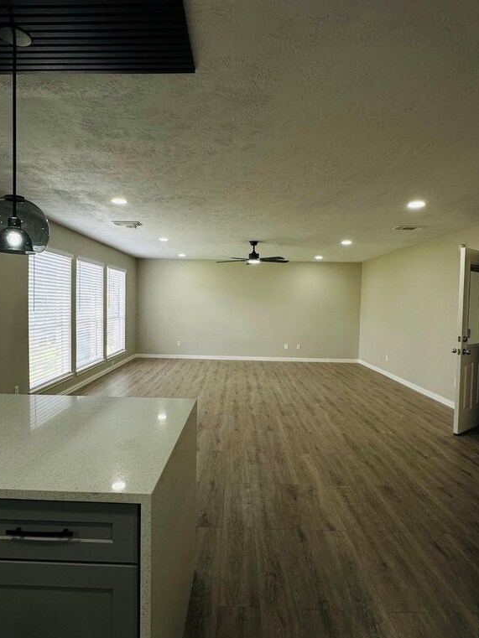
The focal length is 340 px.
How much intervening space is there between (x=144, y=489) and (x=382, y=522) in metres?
2.08

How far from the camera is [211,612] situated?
166cm

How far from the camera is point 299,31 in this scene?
1.39 m

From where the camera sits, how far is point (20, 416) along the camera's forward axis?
1.56 meters

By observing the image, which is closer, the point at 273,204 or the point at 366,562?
the point at 366,562

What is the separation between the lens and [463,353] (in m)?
4.00

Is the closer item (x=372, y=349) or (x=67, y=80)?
(x=67, y=80)

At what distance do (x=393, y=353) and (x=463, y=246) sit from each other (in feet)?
11.7

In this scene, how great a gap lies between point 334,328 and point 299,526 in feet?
23.4

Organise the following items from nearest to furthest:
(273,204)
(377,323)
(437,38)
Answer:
1. (437,38)
2. (273,204)
3. (377,323)

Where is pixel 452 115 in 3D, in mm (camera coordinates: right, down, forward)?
(1212, -1162, 1992)

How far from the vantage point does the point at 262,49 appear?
1.48 meters

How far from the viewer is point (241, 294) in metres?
8.85

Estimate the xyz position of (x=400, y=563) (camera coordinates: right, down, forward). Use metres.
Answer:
(0.92, 1.41, 2.01)

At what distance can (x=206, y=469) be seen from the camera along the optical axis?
3044mm

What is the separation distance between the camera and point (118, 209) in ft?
13.4

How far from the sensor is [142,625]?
0.98 meters

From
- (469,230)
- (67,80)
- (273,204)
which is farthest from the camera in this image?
(469,230)

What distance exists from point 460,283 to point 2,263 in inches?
203

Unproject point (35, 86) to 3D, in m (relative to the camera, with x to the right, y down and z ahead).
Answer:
(-1.05, -1.20, 1.74)

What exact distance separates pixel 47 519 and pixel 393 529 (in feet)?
7.27

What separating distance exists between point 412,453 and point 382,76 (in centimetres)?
333

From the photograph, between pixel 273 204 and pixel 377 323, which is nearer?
pixel 273 204
